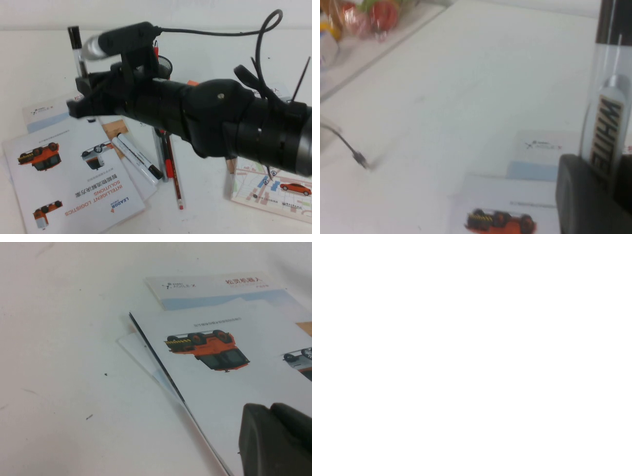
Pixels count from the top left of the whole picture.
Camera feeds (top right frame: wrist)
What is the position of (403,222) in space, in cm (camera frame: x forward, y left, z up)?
(39.7, 9.2, -13.4)

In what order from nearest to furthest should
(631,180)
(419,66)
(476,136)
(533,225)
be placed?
(631,180), (533,225), (476,136), (419,66)

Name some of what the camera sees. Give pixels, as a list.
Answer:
- pen (609,91)

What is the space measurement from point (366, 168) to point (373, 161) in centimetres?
1.6

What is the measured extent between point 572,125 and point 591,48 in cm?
20.4

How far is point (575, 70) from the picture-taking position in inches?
21.68

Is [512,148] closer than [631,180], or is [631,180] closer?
[631,180]

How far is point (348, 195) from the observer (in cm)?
45.3

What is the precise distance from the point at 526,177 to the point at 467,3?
24.03 inches

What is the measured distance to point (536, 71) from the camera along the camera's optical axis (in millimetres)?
574

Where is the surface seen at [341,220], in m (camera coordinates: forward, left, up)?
(0.424, 0.182, -0.140)

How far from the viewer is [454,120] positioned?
518 millimetres

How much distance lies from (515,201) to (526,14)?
1.651ft

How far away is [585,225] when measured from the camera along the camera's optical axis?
0.065 metres

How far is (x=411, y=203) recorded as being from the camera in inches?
16.33

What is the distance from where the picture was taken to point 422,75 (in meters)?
0.640

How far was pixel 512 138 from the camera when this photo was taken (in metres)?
0.467

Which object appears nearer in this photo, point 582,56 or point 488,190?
point 488,190
